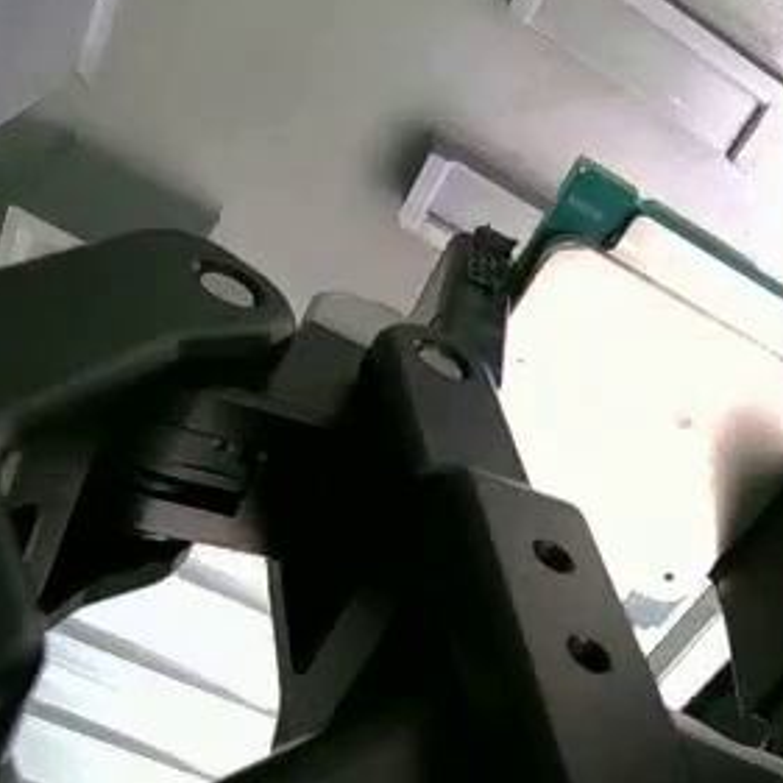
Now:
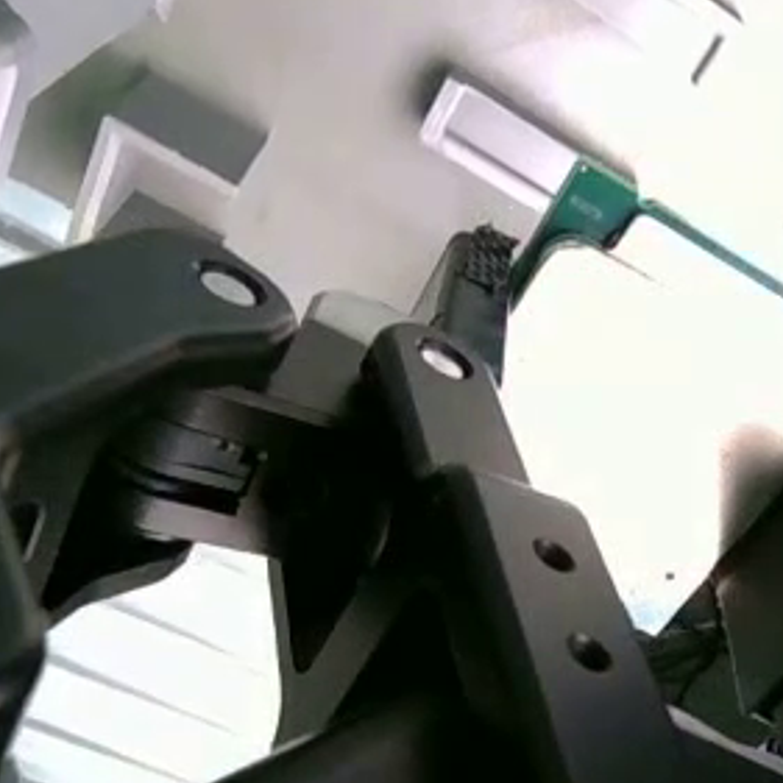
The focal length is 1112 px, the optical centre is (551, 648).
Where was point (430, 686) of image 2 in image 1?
on the gripper
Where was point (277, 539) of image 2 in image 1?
on the gripper
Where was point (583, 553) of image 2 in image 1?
on the gripper
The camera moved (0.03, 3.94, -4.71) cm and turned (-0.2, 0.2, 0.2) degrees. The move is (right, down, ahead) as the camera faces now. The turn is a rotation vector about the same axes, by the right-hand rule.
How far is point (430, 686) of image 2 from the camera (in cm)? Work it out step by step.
Same point in image 1: it moves with the camera, so can't triangulate
Depth ≈ 9.0 cm
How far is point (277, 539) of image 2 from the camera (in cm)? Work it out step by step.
Same point in image 1: it moves with the camera, so can't triangulate
Depth ≈ 11.4 cm
